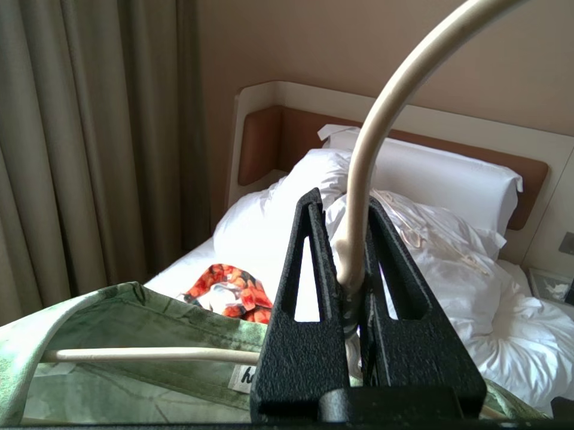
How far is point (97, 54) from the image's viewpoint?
5.333 ft

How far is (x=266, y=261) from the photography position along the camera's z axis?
1117 mm

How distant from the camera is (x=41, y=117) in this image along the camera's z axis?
57.44 inches

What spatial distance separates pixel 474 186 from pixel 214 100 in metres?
1.338

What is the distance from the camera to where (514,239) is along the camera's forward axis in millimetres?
1525

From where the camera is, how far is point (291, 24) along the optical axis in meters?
1.660

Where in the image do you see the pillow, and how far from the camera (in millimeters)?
(439, 175), 1267 millimeters

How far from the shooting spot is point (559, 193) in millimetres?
1397

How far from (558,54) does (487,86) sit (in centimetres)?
23.5

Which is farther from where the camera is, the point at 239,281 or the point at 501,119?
the point at 501,119

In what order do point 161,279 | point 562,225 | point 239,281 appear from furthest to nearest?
point 562,225
point 161,279
point 239,281

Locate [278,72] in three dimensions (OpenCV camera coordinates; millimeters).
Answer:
(-36, -655, 1765)

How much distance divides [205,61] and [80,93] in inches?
24.76

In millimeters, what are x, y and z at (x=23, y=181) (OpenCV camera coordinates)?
(-966, -124, 1451)

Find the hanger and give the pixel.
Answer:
[379,131]

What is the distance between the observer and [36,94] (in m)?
1.414

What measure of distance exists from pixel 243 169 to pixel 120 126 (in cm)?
62.7

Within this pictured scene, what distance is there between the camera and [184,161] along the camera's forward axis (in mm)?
2105

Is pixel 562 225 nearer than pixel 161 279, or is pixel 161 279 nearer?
pixel 161 279
